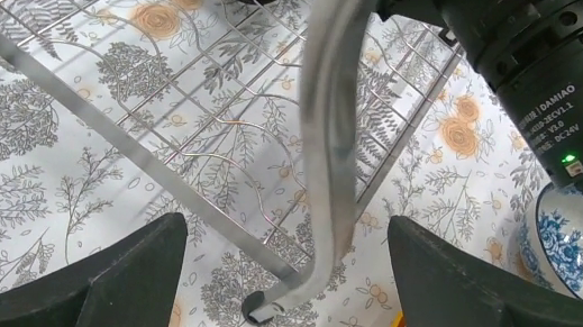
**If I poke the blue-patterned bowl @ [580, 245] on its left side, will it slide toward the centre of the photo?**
No.

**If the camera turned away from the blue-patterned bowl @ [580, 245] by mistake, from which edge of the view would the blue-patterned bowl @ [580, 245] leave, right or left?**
Right.

